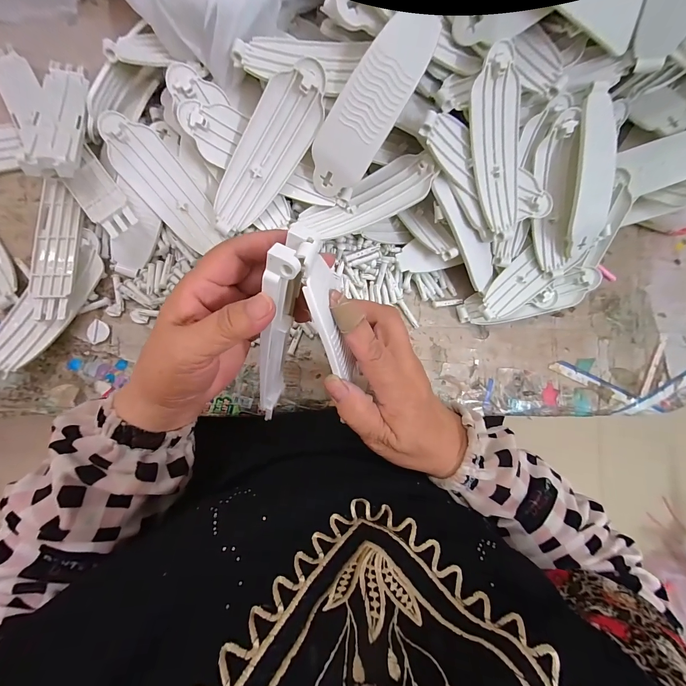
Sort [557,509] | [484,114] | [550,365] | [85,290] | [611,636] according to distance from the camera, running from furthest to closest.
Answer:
[550,365], [85,290], [484,114], [557,509], [611,636]

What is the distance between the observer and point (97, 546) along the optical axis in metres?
0.209

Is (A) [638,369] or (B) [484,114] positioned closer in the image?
(B) [484,114]

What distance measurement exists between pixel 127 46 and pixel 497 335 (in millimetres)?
499

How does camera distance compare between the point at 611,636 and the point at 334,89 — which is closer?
the point at 611,636

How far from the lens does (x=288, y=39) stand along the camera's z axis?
0.288 meters

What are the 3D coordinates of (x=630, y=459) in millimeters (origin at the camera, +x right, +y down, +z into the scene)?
(1109, 450, 1211)

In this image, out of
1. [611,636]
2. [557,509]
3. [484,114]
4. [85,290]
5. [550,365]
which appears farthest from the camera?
[550,365]

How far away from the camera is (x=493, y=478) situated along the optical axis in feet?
0.777

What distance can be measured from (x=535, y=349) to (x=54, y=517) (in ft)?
1.567

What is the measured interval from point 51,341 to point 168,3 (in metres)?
0.319

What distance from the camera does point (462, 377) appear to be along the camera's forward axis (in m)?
0.379

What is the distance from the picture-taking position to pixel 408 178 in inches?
12.47

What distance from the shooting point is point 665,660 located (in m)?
0.167

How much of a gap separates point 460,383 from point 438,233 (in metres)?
0.175

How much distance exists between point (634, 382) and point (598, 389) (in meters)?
0.057

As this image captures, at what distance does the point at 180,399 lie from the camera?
194 millimetres

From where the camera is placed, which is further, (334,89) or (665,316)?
(665,316)

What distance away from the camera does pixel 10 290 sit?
12.49 inches

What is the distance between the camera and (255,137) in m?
0.283

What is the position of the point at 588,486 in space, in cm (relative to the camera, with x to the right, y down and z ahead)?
(98.6, 57.9, 126.4)

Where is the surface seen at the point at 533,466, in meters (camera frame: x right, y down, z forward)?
(0.165, 0.108, 0.273)

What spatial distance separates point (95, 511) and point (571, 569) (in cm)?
34.9
